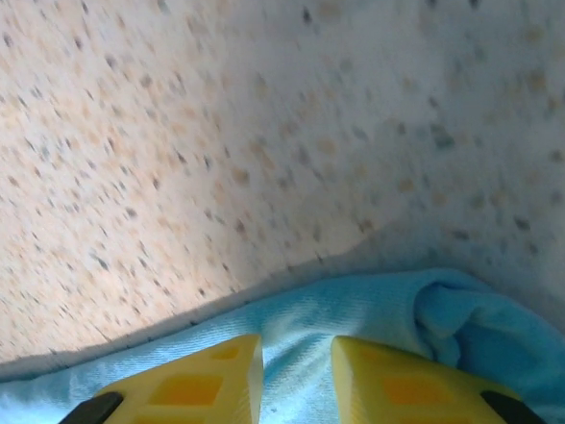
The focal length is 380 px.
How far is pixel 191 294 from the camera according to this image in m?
0.109

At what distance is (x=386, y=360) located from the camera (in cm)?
7.4

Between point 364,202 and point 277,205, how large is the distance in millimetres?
20

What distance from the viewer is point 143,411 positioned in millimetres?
59

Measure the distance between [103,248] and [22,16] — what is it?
0.066 metres

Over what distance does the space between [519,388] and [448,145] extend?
0.160ft

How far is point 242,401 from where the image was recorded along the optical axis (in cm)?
6.5

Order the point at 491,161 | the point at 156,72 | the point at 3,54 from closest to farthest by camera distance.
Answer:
the point at 491,161 < the point at 156,72 < the point at 3,54

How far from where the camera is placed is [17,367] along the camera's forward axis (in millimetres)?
198

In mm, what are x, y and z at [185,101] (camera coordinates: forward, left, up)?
(83, 21, 24)

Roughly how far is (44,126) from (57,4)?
0.035 m

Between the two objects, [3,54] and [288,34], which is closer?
[288,34]

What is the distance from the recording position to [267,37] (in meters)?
0.069

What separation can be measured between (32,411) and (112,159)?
15.3 centimetres

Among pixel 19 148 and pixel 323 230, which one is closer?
pixel 323 230

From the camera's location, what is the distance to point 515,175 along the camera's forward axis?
0.060 meters

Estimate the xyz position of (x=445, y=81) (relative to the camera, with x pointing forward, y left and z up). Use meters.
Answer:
(0.059, -0.026, 0.021)

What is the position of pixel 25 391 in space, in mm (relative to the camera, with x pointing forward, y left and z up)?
(184, 124, -87)

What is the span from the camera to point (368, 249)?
0.254 ft

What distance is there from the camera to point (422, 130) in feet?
0.208

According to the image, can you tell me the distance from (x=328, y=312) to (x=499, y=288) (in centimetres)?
3.4

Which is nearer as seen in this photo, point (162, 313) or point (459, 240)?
point (459, 240)

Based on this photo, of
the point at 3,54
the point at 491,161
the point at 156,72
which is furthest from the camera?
the point at 3,54
